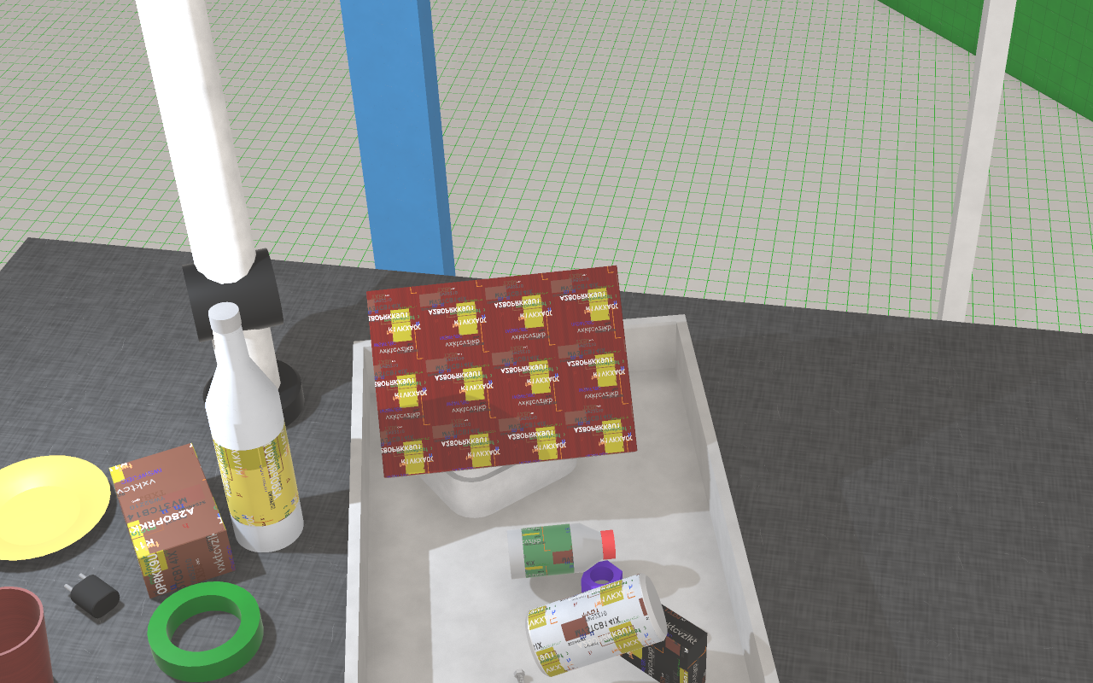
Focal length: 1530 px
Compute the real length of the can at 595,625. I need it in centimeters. 13 cm.
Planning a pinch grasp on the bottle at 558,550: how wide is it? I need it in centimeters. 5 cm.
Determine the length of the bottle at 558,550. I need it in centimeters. 11 cm.
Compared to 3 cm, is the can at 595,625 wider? Yes.
